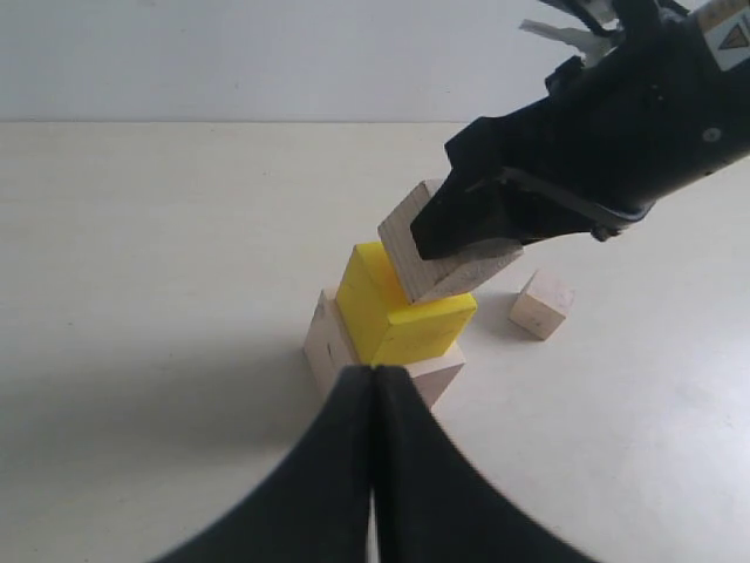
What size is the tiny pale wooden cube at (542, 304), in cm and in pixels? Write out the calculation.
Real span ≈ 5.4 cm
Edge pixels: (527, 330), (559, 279)
Span in pixels = sqrt((559 - 527)^2 + (330 - 279)^2) = 60 px
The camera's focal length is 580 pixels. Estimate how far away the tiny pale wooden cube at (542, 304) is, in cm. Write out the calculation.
Depth = focal length * real span / span in pixels = 580 * 5.4 / 60 = 52.2 cm
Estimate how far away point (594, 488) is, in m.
0.446
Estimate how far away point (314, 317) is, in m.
0.421
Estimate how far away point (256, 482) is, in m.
0.384
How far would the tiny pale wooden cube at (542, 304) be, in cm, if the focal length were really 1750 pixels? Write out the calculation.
Depth = focal length * real span / span in pixels = 1750 * 5.4 / 60 = 157.5 cm
